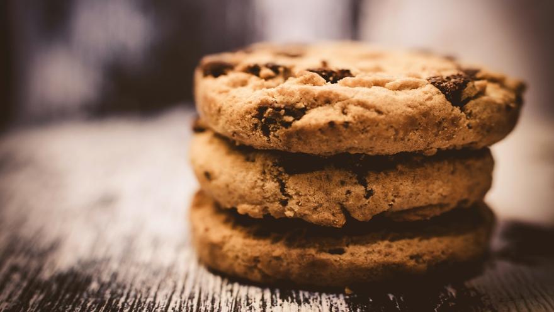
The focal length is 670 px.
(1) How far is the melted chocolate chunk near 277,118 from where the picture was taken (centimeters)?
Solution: About 12.3 cm
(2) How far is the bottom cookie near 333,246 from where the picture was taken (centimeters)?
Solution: About 13.2 cm
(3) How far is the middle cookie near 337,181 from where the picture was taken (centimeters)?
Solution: About 12.7 cm
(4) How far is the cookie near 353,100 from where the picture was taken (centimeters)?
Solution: About 12.1 cm
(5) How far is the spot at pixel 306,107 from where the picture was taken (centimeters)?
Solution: About 12.3 cm
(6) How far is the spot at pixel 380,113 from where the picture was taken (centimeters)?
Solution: About 12.1 cm
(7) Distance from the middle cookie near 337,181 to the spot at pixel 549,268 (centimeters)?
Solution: About 5.5 cm
